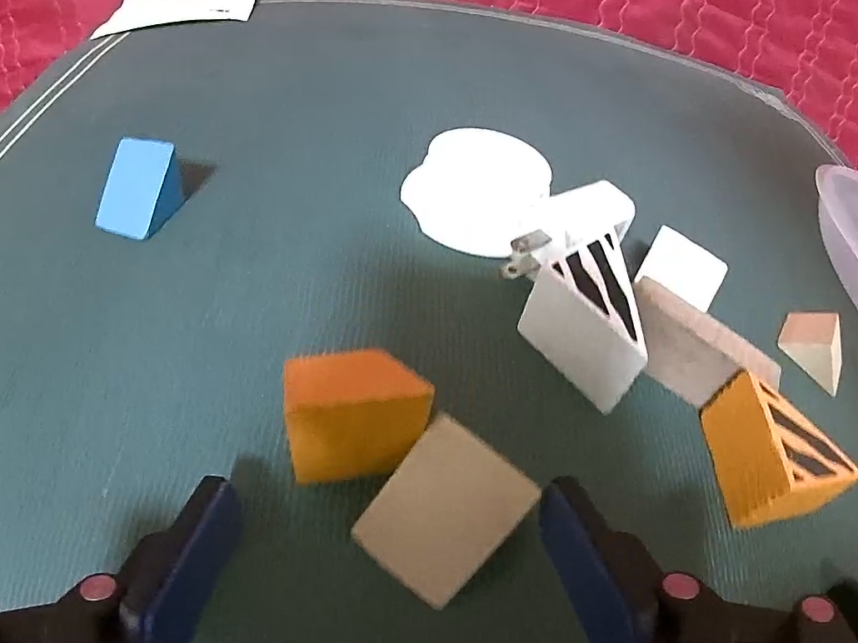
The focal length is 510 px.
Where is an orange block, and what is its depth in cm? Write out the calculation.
Location: (355, 409)
Opposite edges: (285, 423), (430, 405)
Span in the image = √((430 - 285)² + (423 - 405)²) = 146 px
Real span ≈ 3.2 cm
Depth = focal length × real span / span in the image = 510 × 3.2 / 146 = 11.2 cm
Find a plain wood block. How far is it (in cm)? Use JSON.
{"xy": [452, 503], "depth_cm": 10.8}
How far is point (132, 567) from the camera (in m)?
0.074
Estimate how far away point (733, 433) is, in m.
0.131
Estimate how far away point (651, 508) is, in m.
0.129
